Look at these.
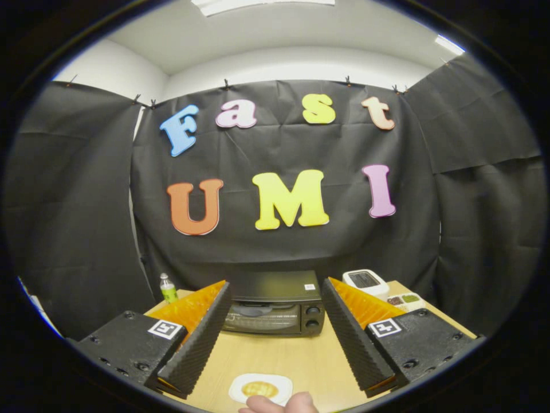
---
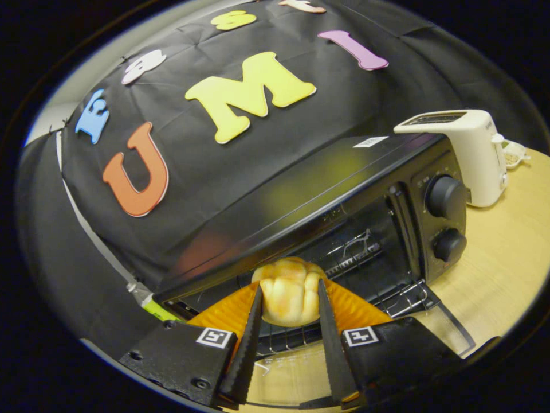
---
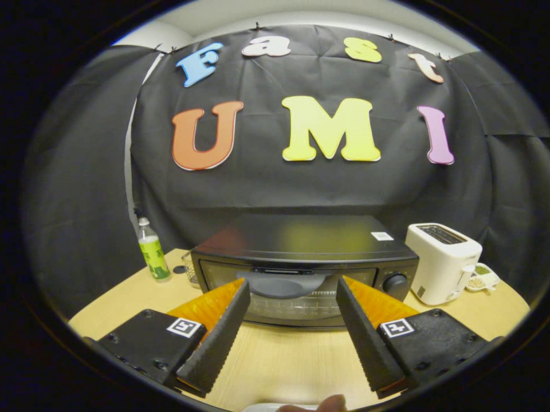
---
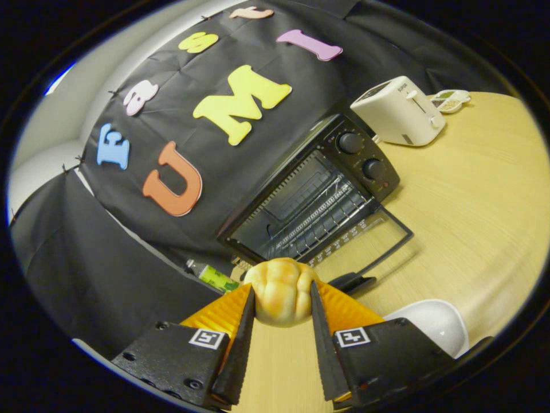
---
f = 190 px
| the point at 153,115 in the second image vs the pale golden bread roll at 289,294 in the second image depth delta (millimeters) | 360 |
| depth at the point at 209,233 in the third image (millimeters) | 644 |
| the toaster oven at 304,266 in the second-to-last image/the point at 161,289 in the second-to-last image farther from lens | point at 161,289 in the second-to-last image |
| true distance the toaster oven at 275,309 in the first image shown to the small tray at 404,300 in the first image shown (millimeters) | 516 |
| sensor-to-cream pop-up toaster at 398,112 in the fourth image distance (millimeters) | 259 |
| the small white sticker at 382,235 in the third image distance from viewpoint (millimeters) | 267 |
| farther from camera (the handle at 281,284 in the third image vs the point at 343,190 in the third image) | point at 343,190 in the third image |
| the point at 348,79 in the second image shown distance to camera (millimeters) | 418 |
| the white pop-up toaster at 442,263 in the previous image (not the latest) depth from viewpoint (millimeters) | 225 |
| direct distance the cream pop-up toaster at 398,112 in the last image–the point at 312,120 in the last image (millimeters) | 394 |
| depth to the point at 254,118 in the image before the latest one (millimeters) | 613 |
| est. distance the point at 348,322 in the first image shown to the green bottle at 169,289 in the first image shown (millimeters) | 712 |
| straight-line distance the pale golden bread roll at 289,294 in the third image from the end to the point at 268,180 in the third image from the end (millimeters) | 403 |
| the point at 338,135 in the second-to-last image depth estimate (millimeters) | 582 |
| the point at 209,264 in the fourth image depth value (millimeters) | 860 |
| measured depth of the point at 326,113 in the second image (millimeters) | 450 |
